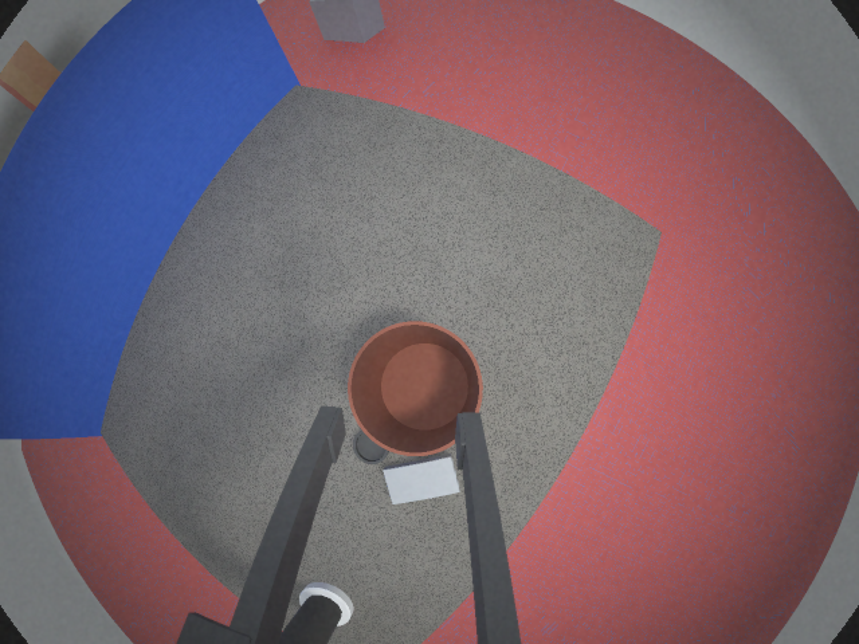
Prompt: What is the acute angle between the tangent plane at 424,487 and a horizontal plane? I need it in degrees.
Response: 0

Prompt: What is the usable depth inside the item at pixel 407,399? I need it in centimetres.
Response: 11

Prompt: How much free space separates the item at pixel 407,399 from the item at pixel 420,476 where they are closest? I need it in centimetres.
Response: 3

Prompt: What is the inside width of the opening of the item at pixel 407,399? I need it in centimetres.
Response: 13

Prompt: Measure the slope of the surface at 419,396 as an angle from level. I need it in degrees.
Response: 0

